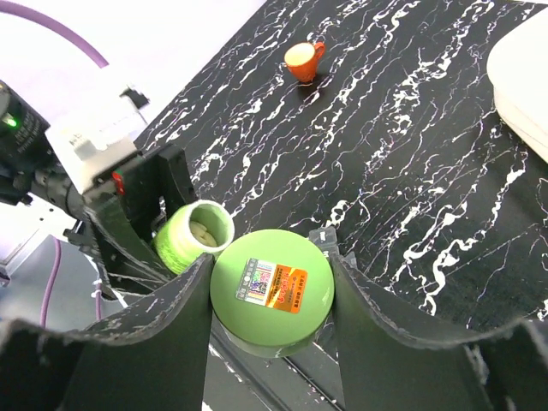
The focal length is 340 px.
[request] Along the viewing direction, how far away is the spot at 278,181? I need it in inches. Digits only.
[reply] 23.7
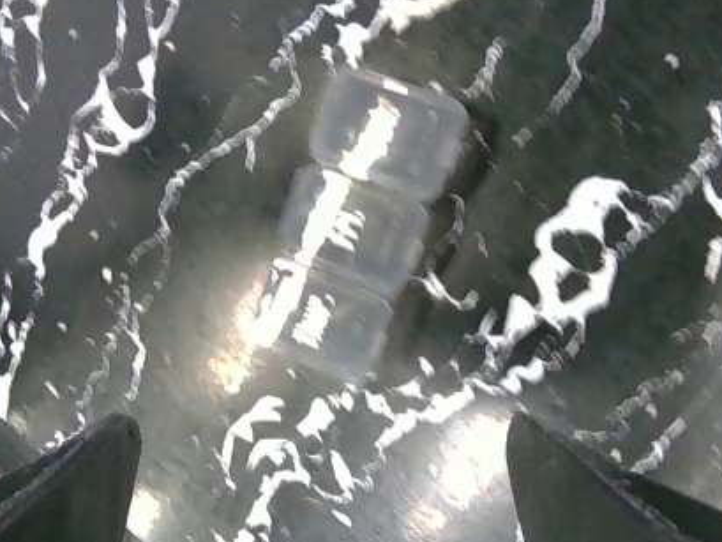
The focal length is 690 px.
[request] Along the viewing direction, how far away is the spot at 597,112? I need it in inches. Digits only.
[reply] 7.7
